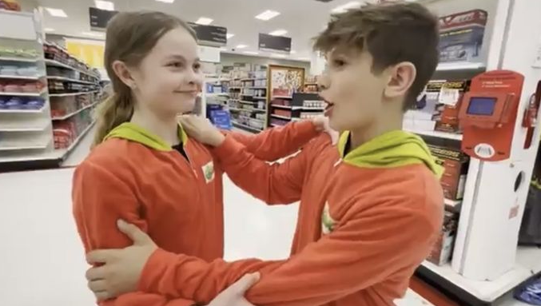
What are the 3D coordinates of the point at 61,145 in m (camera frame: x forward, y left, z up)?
(5.06, 3.27, 0.11)

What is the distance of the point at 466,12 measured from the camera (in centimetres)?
195

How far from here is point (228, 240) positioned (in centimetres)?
275

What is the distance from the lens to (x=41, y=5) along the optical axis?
9.41 m

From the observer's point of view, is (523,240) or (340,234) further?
(523,240)

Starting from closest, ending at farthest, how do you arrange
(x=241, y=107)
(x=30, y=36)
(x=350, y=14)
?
(x=350, y=14), (x=30, y=36), (x=241, y=107)

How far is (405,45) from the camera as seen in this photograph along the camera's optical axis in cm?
67

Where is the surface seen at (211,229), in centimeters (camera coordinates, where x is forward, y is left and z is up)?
(95, 17, -22)

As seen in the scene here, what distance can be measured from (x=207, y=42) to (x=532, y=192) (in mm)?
7839

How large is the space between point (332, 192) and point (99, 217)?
0.49m

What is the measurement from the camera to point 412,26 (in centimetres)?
67

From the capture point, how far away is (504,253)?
79.2 inches

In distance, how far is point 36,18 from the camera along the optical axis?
4.33m

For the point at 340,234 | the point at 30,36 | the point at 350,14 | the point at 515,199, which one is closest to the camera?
the point at 340,234

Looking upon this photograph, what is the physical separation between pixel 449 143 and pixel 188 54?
7.29 feet

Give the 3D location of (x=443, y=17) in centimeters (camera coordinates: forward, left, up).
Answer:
(206, -112, 88)

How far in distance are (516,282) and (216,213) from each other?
2060mm

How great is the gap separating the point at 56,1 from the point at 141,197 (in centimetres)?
1093

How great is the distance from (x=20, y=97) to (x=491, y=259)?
18.1ft

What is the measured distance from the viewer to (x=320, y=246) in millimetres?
582

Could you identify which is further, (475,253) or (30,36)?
(30,36)

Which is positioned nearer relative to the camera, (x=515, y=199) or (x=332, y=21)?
(x=332, y=21)

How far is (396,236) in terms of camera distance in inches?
21.7
